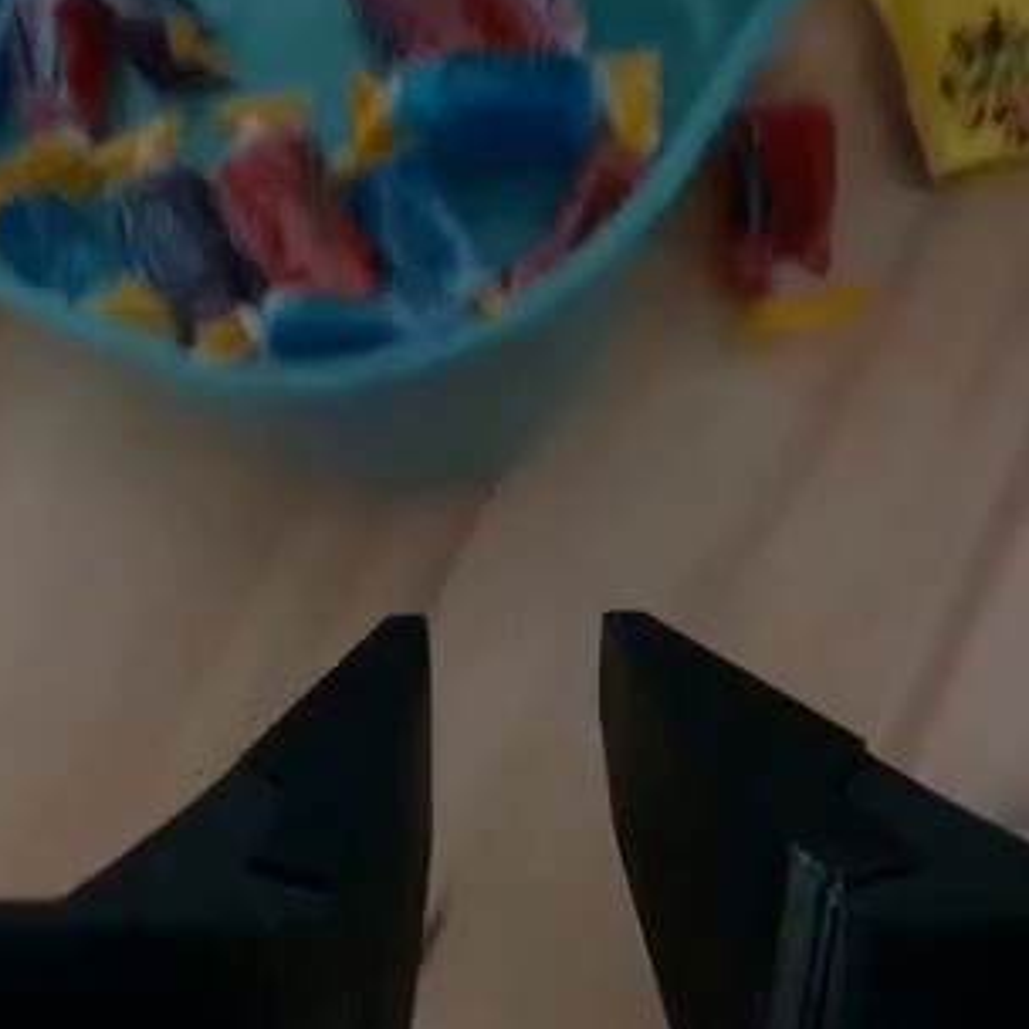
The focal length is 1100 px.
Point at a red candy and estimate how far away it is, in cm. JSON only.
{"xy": [292, 225], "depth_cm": 17.8}
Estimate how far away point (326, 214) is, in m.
0.18
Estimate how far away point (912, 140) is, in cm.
18.3
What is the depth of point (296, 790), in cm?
6.9
